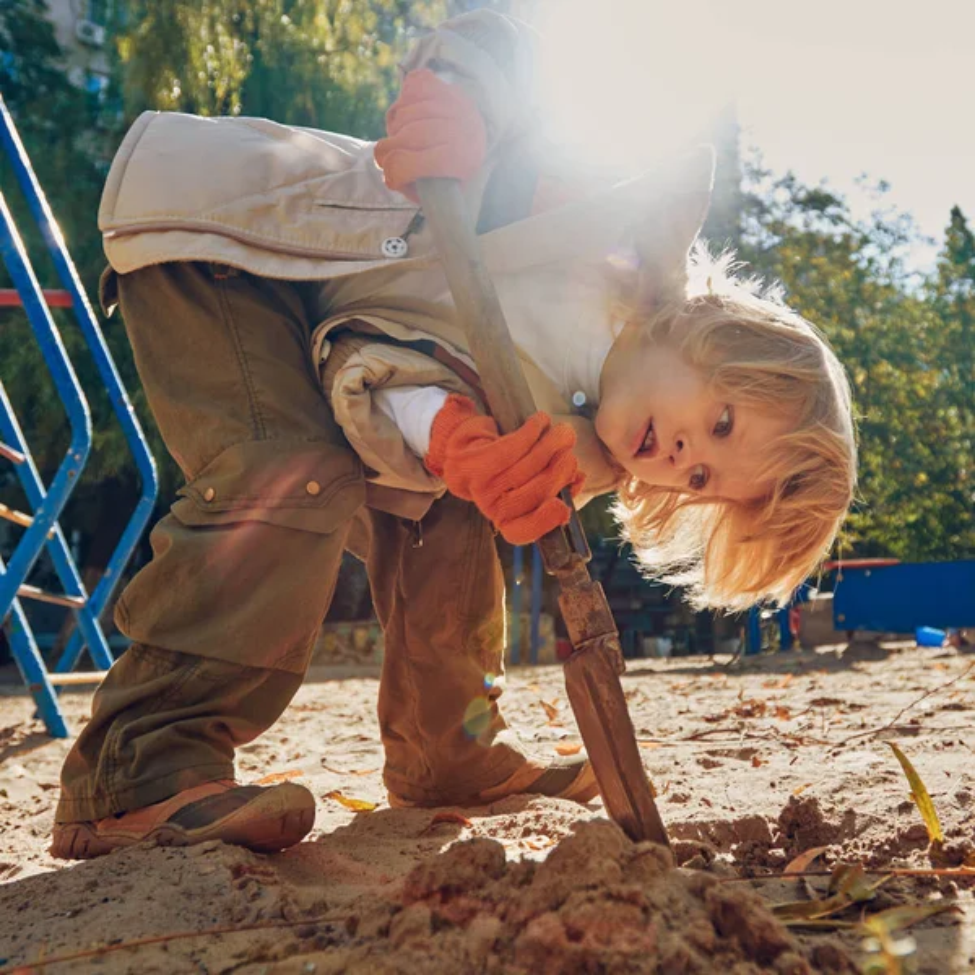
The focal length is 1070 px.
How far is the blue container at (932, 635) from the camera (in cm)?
896.1
